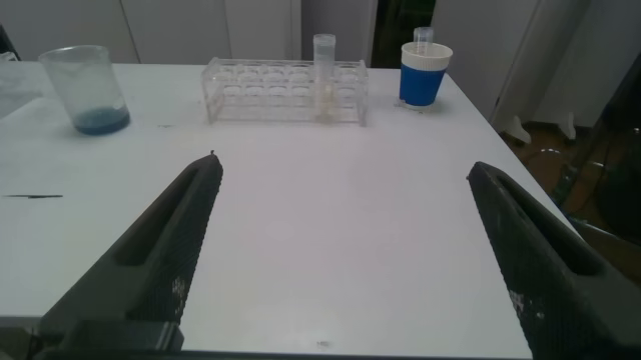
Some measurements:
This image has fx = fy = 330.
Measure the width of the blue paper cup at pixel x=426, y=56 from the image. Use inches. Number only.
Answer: 2.5
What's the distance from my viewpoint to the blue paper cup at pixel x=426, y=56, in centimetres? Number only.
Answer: 47.9
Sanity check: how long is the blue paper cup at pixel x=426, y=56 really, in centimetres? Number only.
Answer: 10.2
